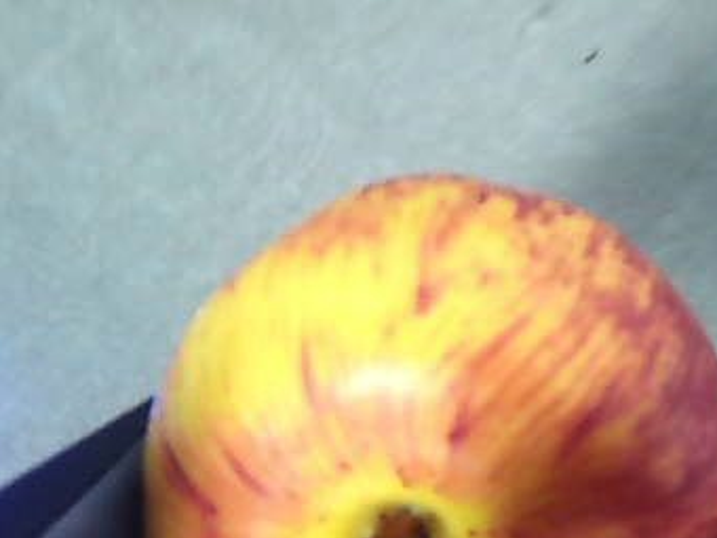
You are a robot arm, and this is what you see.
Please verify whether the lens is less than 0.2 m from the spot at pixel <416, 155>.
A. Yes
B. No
B
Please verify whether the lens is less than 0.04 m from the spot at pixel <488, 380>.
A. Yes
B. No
B
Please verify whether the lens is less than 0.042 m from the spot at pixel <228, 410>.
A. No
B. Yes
A
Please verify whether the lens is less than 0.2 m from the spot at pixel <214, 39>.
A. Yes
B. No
B
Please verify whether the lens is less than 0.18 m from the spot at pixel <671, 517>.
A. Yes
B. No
A
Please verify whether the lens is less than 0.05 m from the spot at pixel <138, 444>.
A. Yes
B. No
B
